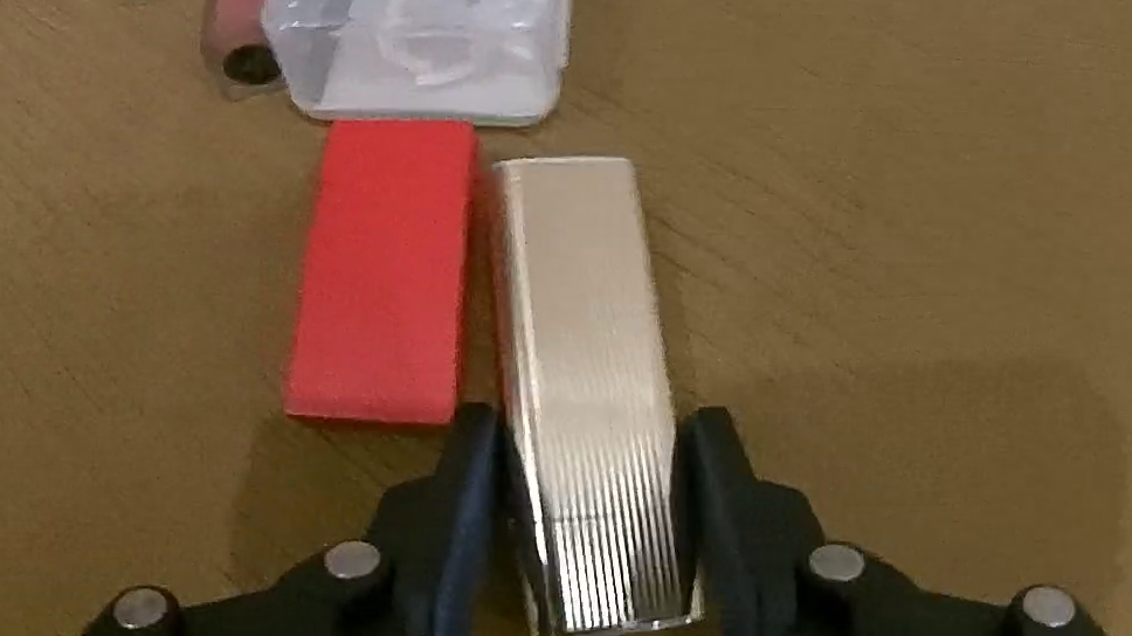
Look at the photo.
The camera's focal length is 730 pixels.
[request] Measure the width of the silver box at 607,560 from the image.
[reply] 2.8 cm
[request] What's the z-distance of the red block from the camera?
[reply] 13.4 cm
[request] Depth reading at the silver box at 607,560?
[reply] 11.0 cm
